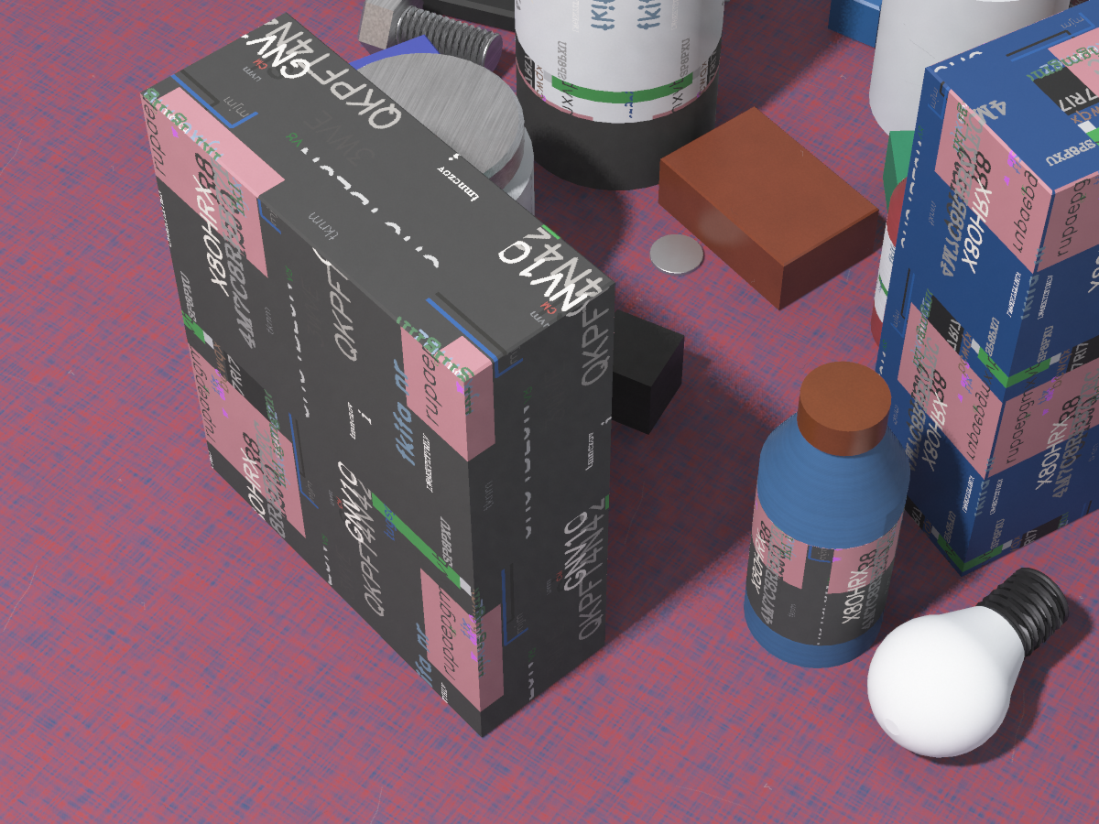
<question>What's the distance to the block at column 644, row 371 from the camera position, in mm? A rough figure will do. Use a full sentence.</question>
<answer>The camera depth at the block at column 644, row 371 is 884 millimeters.</answer>
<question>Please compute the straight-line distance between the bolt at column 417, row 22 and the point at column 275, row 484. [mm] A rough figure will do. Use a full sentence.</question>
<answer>In the real scene, the bolt at column 417, row 22 and the point at column 275, row 484 are separated by 271 millimeters, point to point.</answer>
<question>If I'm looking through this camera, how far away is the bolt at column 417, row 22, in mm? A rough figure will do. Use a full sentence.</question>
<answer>From the viewpoint of this photo, the bolt at column 417, row 22 is 1020 millimeters away.</answer>
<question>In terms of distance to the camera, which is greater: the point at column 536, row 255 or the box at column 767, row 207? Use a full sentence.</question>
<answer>Checking the point at column 536, row 255 against the box at column 767, row 207, the farther from the camera turns out to be the box at column 767, row 207.</answer>
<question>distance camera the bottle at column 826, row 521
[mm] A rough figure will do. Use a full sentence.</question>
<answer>Looking through the camera, the bottle at column 826, row 521 is about 765 millimeters away.</answer>
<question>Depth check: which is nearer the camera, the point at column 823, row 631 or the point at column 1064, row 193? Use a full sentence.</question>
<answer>Of the point at column 823, row 631 and the point at column 1064, row 193, the camera is closer to the point at column 1064, row 193.</answer>
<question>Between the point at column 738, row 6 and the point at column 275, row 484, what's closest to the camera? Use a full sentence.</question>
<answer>Comparing how far the point at column 738, row 6 and the point at column 275, row 484 are from the camera, the nearer is the point at column 275, row 484.</answer>
